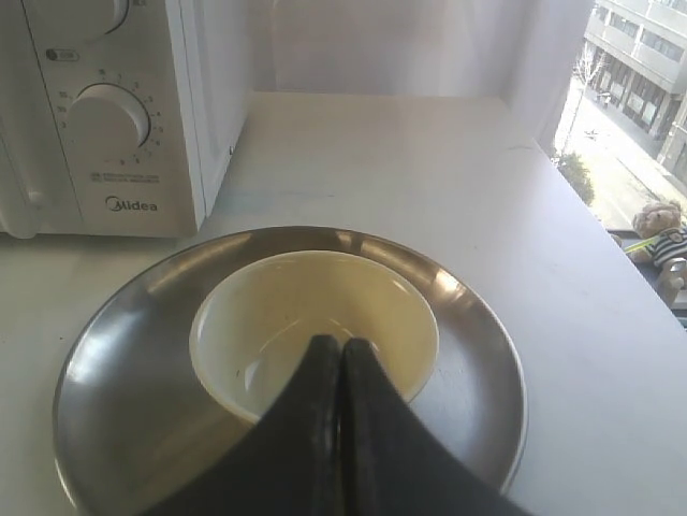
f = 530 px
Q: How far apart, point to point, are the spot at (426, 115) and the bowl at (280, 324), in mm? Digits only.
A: 428
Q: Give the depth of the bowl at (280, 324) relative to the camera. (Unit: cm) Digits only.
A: 32.6
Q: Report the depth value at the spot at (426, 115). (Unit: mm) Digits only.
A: 671
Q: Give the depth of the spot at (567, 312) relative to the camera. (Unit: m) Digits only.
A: 0.367
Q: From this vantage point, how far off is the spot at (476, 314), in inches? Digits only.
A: 13.3
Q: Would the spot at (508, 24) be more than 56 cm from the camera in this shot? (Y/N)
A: Y
